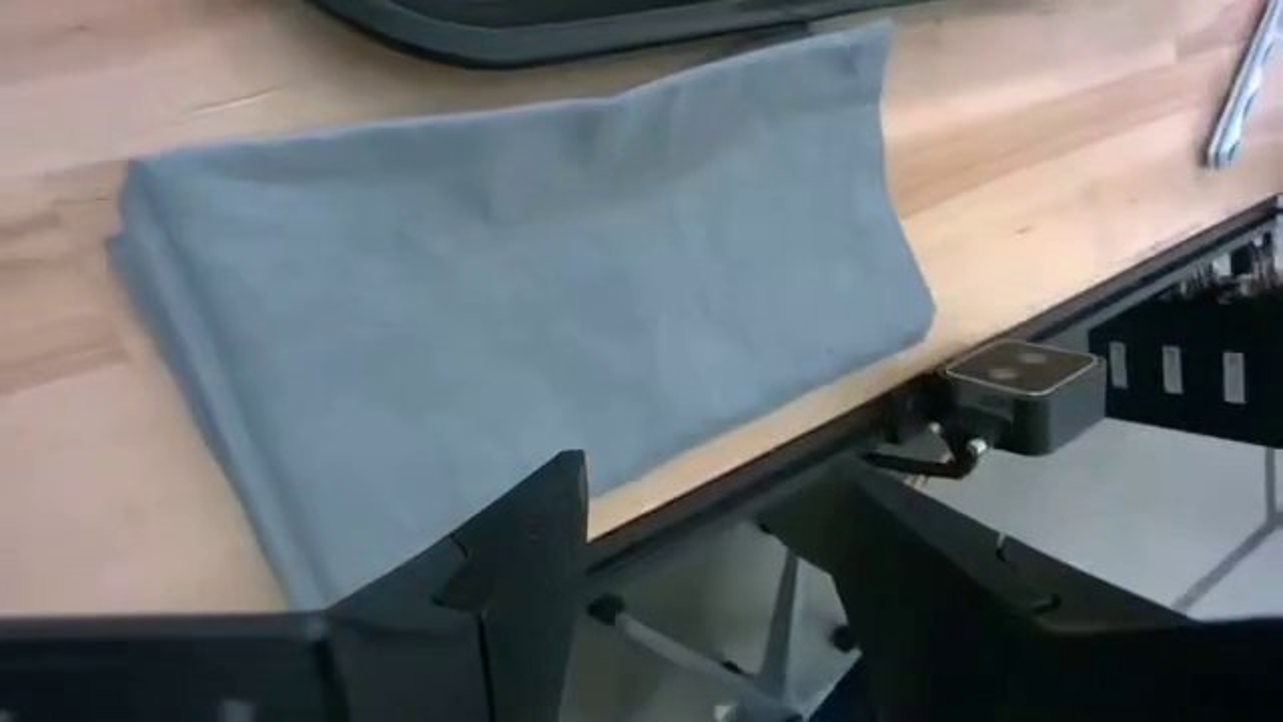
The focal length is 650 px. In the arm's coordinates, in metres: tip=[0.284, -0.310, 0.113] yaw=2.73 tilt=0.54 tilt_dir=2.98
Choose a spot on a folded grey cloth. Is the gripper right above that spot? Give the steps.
Folded grey cloth: pixel (522, 301)
Where the gripper would land: (496, 359)
Gap right in the image ≈ 0.010 m
Gap up in the image ≈ 0.017 m
Image right, in the arm's axes = (cos(yaw), sin(yaw)) = (cos(2.73), sin(2.73)) = (-0.916, 0.400)
Image up, in the arm's axes = (-sin(yaw), cos(yaw)) = (-0.400, -0.916)
Move = gap right × image right + gap up × image up = 0.010 × (-0.916, 0.400) + 0.017 × (-0.400, -0.916) = (-0.016, -0.012) m
Target = tip + move = (0.284, -0.310) + (-0.016, -0.012) = (0.268, -0.322) m
Length of the move = √((-0.016)² + (-0.012)²) = 0.02000 m
Lined up (within 0.02 m)? 0.02000 ≥ 0.02, so no
